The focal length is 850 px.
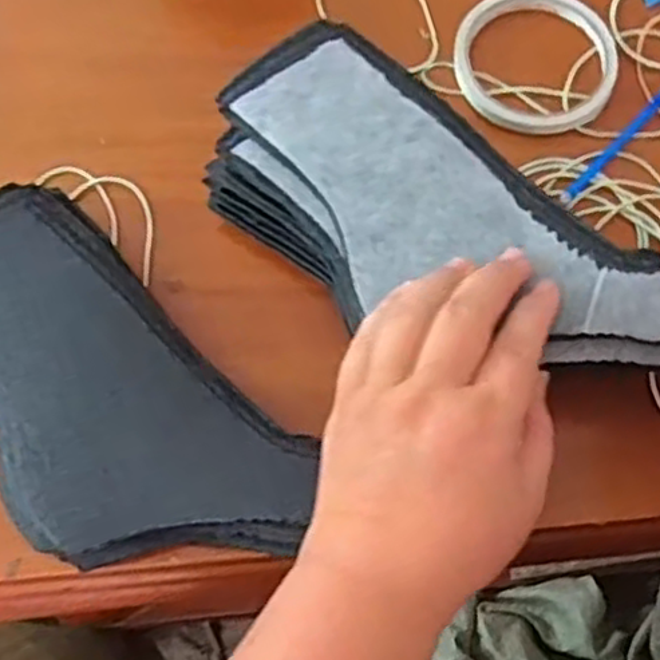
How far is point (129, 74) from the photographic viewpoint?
499mm

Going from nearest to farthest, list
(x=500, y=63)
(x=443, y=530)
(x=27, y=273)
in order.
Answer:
(x=443, y=530), (x=27, y=273), (x=500, y=63)

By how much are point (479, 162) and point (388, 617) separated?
20.5cm

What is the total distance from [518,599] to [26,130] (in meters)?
0.494

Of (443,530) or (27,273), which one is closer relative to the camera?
(443,530)

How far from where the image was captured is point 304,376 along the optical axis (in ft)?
1.341

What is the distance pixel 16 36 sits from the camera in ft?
1.650

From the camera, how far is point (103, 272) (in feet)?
1.378

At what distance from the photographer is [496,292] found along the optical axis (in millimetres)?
338

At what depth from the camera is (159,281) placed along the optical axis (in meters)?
0.448

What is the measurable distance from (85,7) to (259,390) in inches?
9.75

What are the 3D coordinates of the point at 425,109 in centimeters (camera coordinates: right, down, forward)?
(4.5, -10.0, 39.9)

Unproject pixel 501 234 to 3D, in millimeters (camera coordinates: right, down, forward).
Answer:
(76, -41, 370)

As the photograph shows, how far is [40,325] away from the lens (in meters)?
0.413

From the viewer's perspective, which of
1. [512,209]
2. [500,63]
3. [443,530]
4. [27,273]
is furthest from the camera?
[500,63]

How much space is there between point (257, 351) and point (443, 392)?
134mm

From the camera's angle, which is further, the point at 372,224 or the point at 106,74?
the point at 106,74

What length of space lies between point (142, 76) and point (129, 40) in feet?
0.078

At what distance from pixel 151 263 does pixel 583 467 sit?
0.248 metres

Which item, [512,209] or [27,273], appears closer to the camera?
[512,209]

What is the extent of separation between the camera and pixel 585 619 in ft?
2.100

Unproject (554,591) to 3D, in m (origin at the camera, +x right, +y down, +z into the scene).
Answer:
(0.187, 0.217, 0.669)

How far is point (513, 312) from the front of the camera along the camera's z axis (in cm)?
34.0
